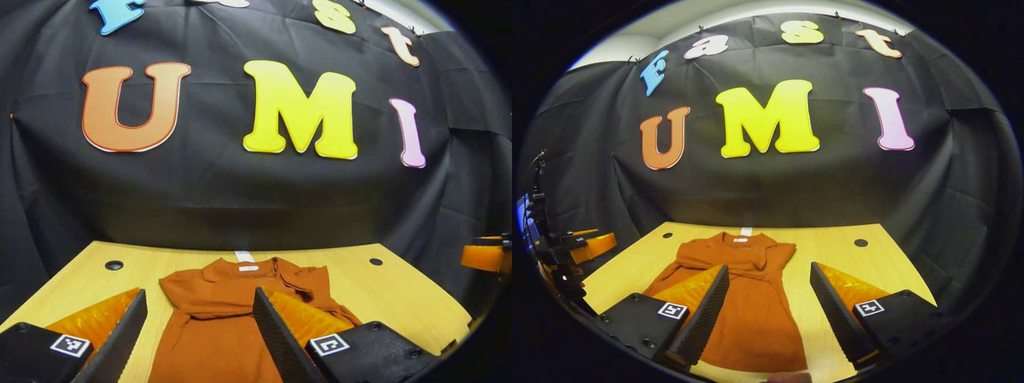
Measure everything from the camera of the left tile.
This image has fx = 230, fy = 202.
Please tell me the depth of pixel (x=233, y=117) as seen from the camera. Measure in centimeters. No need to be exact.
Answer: 54 cm.
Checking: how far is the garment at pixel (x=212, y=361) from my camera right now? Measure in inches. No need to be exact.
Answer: 10 in.
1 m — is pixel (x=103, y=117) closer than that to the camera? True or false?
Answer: True.
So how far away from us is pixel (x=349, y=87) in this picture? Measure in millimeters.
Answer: 595 mm.
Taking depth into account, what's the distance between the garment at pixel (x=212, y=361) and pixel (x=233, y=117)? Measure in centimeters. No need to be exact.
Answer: 60 cm.
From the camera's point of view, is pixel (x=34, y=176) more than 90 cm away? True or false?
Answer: False.
